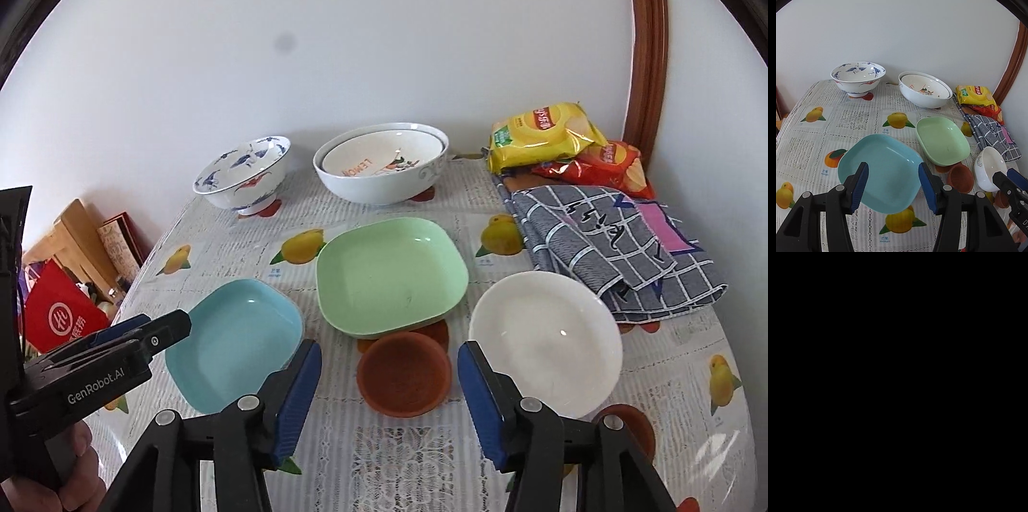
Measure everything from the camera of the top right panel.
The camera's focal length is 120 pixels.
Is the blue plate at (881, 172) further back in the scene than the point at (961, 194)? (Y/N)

Y.

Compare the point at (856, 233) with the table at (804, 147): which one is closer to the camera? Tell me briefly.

The point at (856, 233), I think.

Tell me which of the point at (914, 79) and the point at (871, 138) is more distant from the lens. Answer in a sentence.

The point at (914, 79) is farther.

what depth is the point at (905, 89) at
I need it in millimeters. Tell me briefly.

Roughly 346 mm.

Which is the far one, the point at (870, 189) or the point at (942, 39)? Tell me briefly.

The point at (942, 39), by depth.

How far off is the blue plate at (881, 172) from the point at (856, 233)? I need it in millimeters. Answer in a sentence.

I get 130 mm.

